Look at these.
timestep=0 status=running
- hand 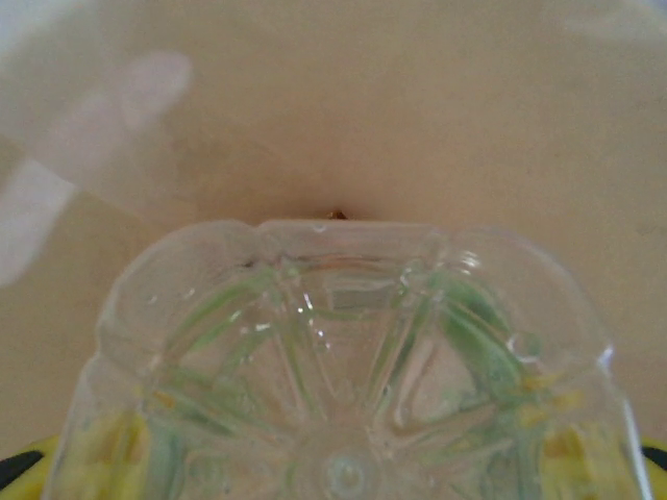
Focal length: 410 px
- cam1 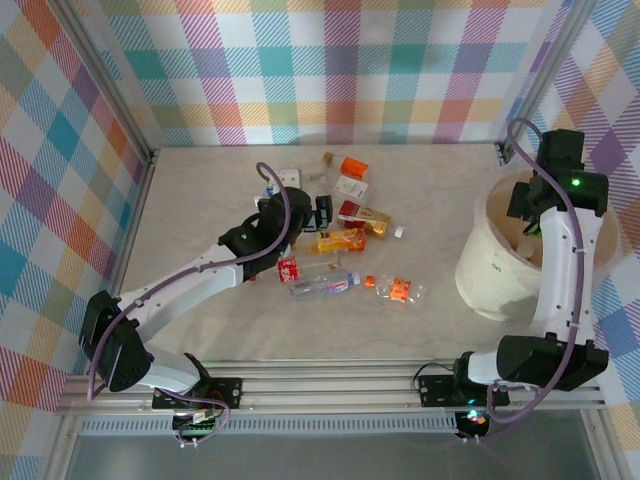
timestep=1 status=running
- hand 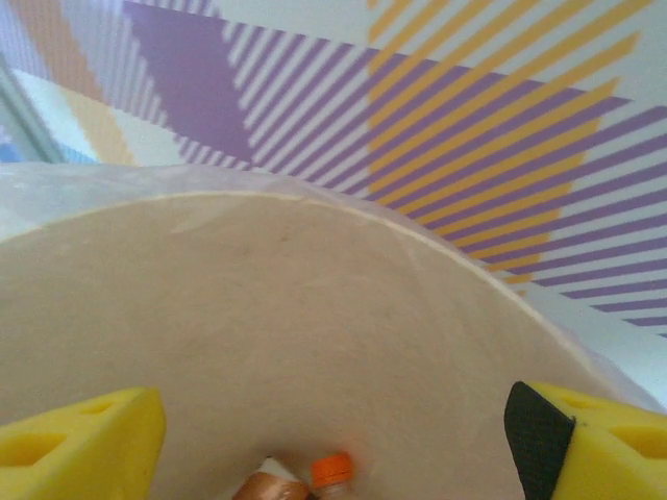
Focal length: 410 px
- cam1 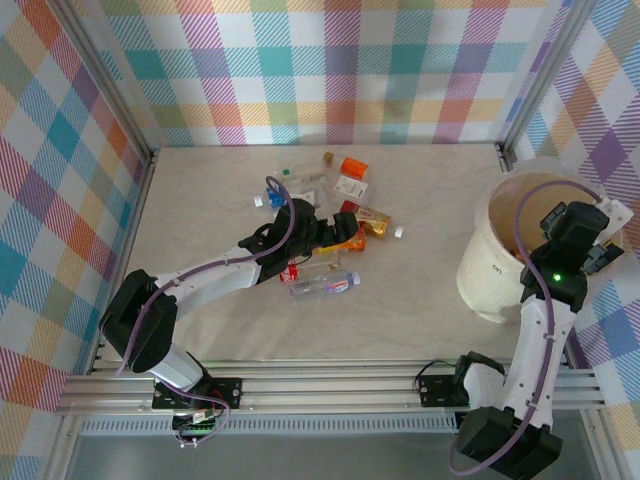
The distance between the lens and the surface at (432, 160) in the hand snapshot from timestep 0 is 21 centimeters.
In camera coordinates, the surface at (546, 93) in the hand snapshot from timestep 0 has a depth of 15 centimeters.
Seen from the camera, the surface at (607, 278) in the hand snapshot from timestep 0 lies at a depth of 19 centimeters.
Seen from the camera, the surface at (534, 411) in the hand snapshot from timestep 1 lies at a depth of 8 centimeters.
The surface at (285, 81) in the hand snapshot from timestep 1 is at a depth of 20 centimeters.
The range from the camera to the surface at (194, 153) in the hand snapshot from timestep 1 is 30 centimeters.
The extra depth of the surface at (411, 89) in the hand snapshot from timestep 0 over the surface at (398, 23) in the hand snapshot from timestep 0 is 3 centimeters.
